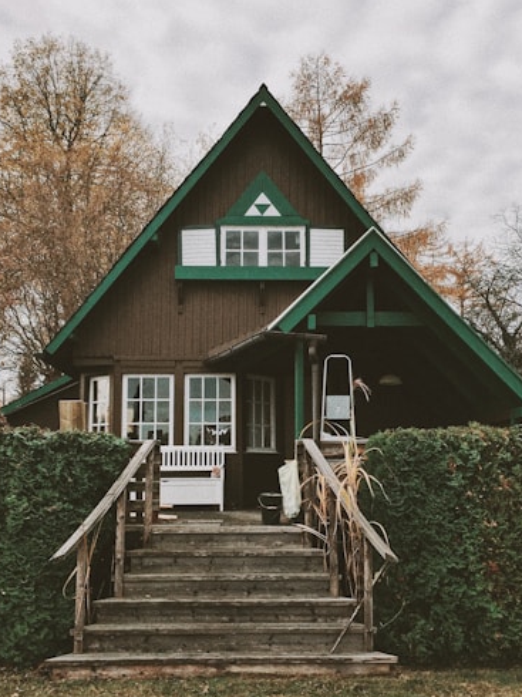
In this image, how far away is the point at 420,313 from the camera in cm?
1016

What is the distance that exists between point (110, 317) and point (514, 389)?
693cm

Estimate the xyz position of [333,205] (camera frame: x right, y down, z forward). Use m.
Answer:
(1.37, -2.67, 13.10)

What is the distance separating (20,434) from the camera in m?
6.23

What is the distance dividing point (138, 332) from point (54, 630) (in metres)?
7.01

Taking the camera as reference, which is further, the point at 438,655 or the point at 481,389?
the point at 481,389

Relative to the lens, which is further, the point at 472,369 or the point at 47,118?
the point at 47,118

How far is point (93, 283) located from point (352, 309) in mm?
12664

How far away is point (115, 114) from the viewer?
24561mm

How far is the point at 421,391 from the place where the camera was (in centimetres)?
1241

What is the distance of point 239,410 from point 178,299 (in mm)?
2302

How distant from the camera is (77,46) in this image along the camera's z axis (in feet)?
80.6

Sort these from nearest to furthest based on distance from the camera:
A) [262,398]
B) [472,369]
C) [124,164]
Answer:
[472,369]
[262,398]
[124,164]

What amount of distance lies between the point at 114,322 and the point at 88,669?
299 inches

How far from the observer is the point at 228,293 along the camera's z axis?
1251cm

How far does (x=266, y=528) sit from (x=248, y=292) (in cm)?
575

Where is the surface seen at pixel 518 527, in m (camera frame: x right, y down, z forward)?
(2.30, 1.59, 6.01)

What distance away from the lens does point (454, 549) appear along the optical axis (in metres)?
5.92

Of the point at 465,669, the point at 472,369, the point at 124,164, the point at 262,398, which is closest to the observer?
the point at 465,669

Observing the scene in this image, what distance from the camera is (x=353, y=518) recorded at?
6090mm

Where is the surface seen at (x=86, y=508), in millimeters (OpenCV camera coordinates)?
(-1626, 1488, 6325)

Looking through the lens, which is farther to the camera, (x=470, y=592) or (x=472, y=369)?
(x=472, y=369)

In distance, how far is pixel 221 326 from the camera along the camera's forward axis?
1236 centimetres
